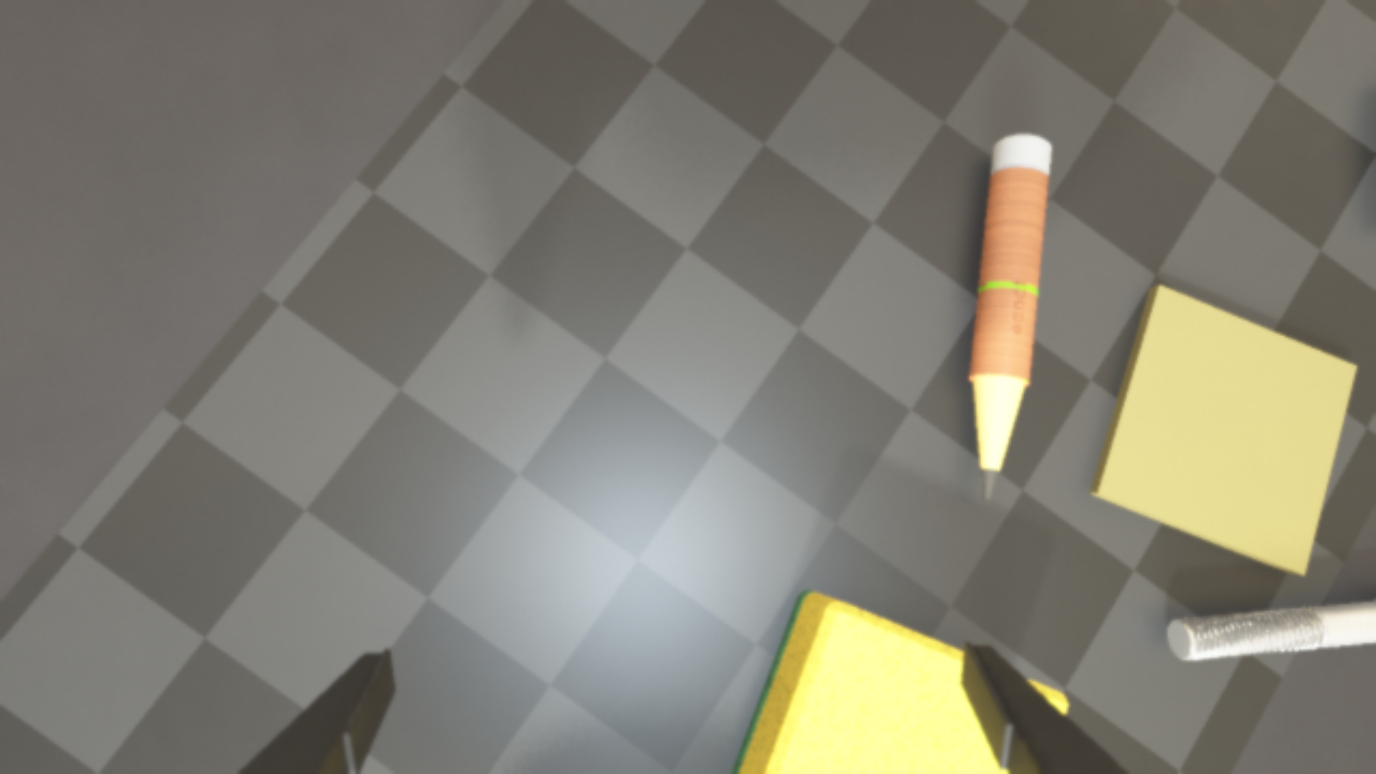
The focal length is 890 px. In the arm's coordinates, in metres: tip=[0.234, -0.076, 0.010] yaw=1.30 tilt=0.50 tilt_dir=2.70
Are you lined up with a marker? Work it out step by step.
Marker: at (1007, 291)
Going straight down, the gripper lands at: (653, 620)
Offset right in the picture ≈ 0.087 m
Offset up in the picture ≈ 0.078 m
Picture right, in the arm's axes = (cos(yaw), sin(yaw)) = (cos(1.30), sin(1.30)) = (0.267, 0.964)
Picture up, in the arm's axes = (-sin(yaw), cos(yaw)) = (-0.964, 0.267)
Move = offset right × picture right + offset up × picture up = 0.087 × (0.267, 0.964) + 0.078 × (-0.964, 0.267) = (-0.052, 0.105) m
Goal = tip + move = (0.234, -0.076) + (-0.052, 0.105) = (0.182, 0.029) m
Distance to move = √((-0.052)² + 0.105²) = 0.117 m
Lined up (within 0.02 m)? 0.117 ≥ 0.02, so no
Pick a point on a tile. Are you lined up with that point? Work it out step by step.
Tile: at (1224, 431)
Going straight down, the gripper lands at: (653, 620)
Offset right in the picture ≈ 0.149 m
Offset up in the picture ≈ 0.044 m
Picture right, in the arm's axes = (cos(yaw), sin(yaw)) = (cos(1.30), sin(1.30)) = (0.267, 0.964)
Picture up, in the arm's axes = (-sin(yaw), cos(yaw)) = (-0.964, 0.267)
Move = offset right × picture right + offset up × picture up = 0.149 × (0.267, 0.964) + 0.044 × (-0.964, 0.267) = (-0.003, 0.155) m
Goal = tip + move = (0.234, -0.076) + (-0.003, 0.155) = (0.231, 0.079) m
Distance to move = √((-0.003)² + 0.155²) = 0.155 m
Lined up (within 0.02 m)? 0.155 ≥ 0.02, so no
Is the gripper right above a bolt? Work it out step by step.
Bolt: at (1273, 631)
Going straight down, the gripper lands at: (653, 620)
Offset right in the picture ≈ 0.151 m
Offset up in the picture ≈ -0.005 m
Picture right, in the arm's axes = (cos(yaw), sin(yaw)) = (cos(1.30), sin(1.30)) = (0.267, 0.964)
Picture up, in the arm's axes = (-sin(yaw), cos(yaw)) = (-0.964, 0.267)
Move = offset right × picture right + offset up × picture up = 0.151 × (0.267, 0.964) + (-0.005) × (-0.964, 0.267) = (0.045, 0.144) m
Goal = tip + move = (0.234, -0.076) + (0.045, 0.144) = (0.279, 0.068) m
Distance to move = √(0.045² + 0.144²) = 0.151 m
Lined up (within 0.02 m)? 0.151 ≥ 0.02, so no
